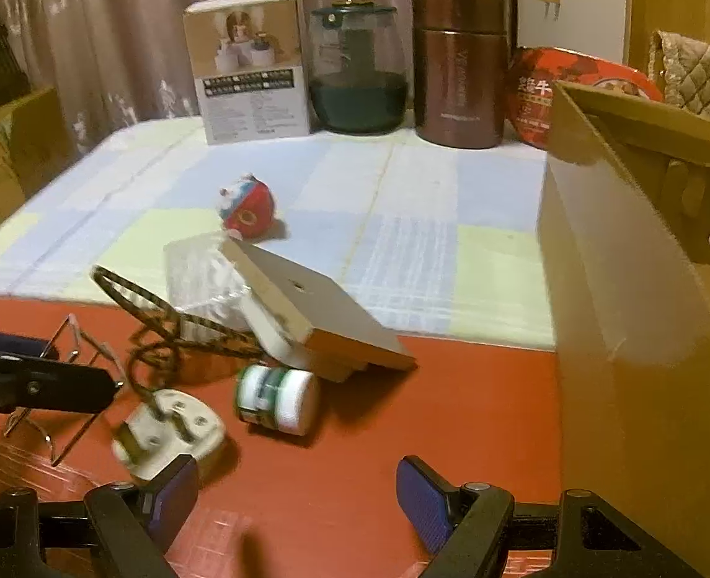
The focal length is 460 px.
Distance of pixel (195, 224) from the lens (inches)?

16 inches.

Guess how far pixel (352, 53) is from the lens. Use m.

0.50 meters.

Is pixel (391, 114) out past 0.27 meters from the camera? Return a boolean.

True

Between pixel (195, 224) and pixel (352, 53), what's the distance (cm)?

28 centimeters.

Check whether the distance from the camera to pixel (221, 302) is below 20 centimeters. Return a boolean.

False

